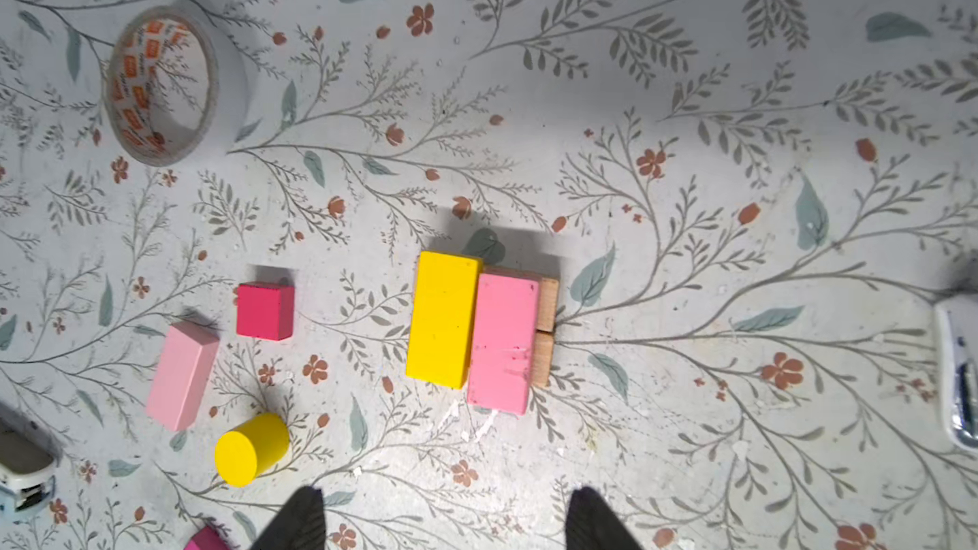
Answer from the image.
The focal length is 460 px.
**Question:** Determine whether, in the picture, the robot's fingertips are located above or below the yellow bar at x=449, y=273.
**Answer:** below

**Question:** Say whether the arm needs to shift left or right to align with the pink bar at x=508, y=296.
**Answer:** right

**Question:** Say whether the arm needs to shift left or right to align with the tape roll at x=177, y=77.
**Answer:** left

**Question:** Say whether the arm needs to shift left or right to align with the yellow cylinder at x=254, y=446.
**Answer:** left

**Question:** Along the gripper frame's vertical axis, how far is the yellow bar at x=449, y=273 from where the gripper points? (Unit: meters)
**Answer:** 0.02 meters down

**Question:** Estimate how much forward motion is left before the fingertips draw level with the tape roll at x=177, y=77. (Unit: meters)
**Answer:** 0.26 meters

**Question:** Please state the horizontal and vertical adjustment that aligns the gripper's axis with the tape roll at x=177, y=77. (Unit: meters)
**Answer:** 0.18 meters left, 0.05 meters up

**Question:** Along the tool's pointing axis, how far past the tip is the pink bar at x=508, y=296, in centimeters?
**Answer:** 12 centimeters

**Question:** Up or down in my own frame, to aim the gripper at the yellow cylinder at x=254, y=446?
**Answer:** down

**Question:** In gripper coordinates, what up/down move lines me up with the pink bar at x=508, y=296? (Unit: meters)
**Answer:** 0.03 meters down

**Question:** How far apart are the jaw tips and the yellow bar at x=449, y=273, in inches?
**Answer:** 5 inches

